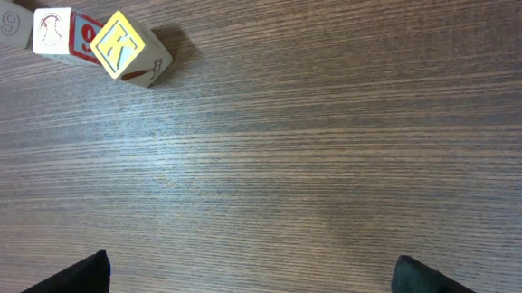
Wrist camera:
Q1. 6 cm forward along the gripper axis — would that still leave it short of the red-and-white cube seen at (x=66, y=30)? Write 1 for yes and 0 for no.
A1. 1

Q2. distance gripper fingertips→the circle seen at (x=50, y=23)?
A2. 20 cm

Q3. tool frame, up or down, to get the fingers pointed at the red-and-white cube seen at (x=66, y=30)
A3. up

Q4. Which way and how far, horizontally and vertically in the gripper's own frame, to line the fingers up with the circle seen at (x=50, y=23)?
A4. left by 13 cm and up by 8 cm

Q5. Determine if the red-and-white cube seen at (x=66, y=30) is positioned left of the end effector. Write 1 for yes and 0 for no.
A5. 1

